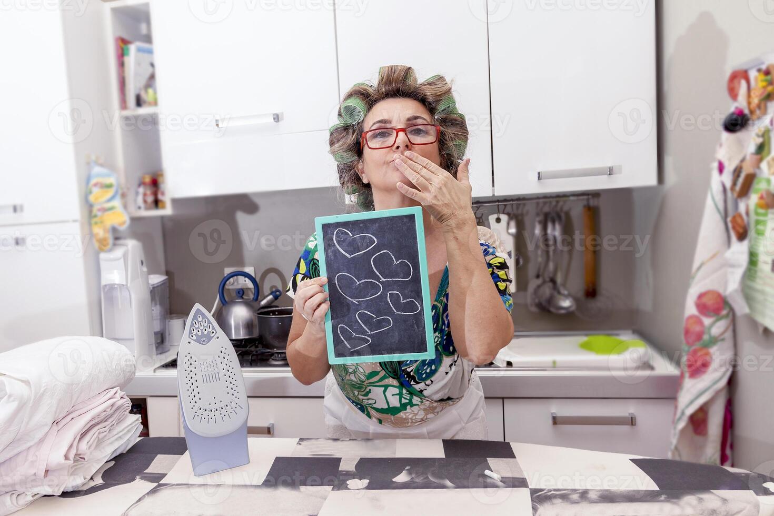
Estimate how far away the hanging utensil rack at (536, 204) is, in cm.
141.4
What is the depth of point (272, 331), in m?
1.073
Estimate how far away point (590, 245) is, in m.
1.462
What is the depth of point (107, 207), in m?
1.187
